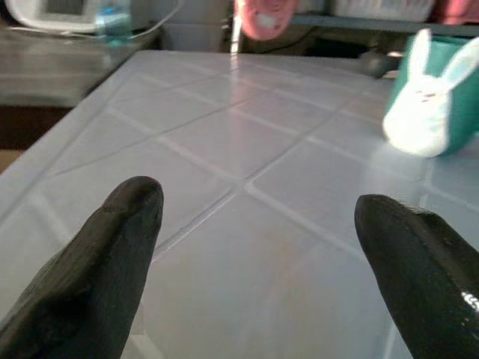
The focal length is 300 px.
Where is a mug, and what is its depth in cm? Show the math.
Location: (438, 93)
Opposite edges: (430, 31), (430, 157)
Size in pixels = 157 − 31 = 126 px
Actual size ≈ 11.1 cm
Distance from the camera = focal length × actual size ÷ size in pixels = 300 × 11.1 ÷ 126 = 26.4 cm
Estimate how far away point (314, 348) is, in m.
0.12
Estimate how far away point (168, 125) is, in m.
0.30
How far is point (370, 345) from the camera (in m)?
0.12
